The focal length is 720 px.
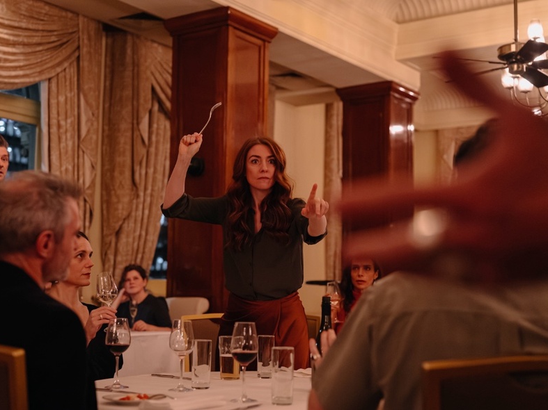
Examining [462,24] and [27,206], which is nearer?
[27,206]

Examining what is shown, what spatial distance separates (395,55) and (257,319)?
4979 millimetres

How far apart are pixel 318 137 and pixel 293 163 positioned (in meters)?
0.58

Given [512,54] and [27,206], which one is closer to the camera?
[27,206]

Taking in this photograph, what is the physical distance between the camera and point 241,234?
3028 mm

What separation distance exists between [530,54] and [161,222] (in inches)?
144

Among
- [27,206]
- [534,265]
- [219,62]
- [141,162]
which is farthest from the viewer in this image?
[141,162]

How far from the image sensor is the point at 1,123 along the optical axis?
18.4 ft

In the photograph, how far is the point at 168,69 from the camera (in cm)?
644

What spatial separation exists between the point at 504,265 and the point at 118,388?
1.75m

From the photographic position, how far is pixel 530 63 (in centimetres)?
465

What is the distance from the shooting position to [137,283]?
5024 mm

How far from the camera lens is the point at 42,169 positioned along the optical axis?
552 centimetres

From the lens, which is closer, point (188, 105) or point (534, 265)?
point (534, 265)

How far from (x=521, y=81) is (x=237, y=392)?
3.94m

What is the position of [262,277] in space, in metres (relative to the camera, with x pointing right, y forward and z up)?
(-0.05, 2.97, -0.30)

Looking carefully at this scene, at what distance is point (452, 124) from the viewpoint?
10167 millimetres

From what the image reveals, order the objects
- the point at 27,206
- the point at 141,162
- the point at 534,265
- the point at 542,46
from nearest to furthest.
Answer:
1. the point at 534,265
2. the point at 27,206
3. the point at 542,46
4. the point at 141,162

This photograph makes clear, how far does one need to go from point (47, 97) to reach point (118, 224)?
1.17m

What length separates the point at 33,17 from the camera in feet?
18.0

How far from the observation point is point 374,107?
7.41 meters

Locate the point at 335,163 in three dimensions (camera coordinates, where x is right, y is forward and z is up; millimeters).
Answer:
(746, 8638, 499)

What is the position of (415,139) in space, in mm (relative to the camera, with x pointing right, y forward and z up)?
(2070, 10523, 964)
